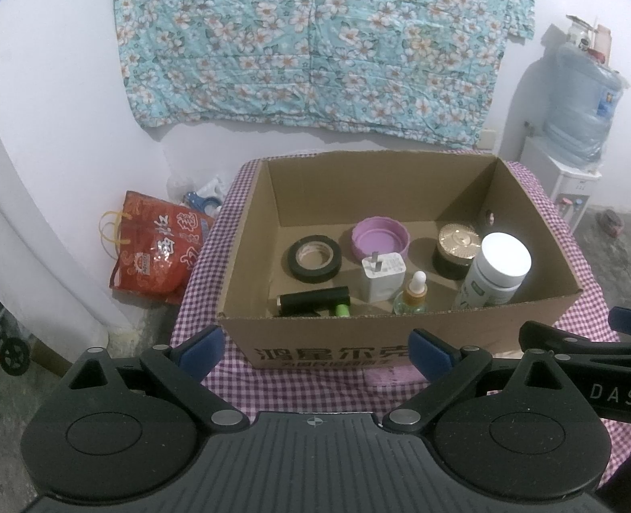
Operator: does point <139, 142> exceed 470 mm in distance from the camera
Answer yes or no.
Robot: Yes
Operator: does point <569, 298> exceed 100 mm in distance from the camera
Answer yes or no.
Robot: Yes
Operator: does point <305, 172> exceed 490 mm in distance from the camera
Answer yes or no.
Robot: No
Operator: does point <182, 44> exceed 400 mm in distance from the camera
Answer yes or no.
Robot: Yes
